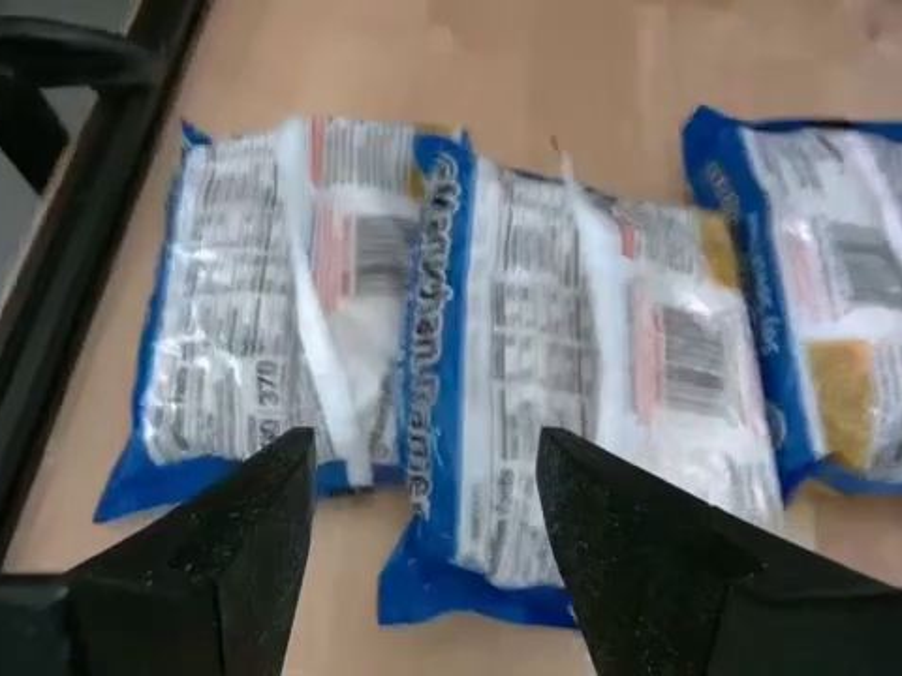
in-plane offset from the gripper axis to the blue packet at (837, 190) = right by 0.138 meters, up by 0.036 meters
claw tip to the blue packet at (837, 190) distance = 0.174 meters
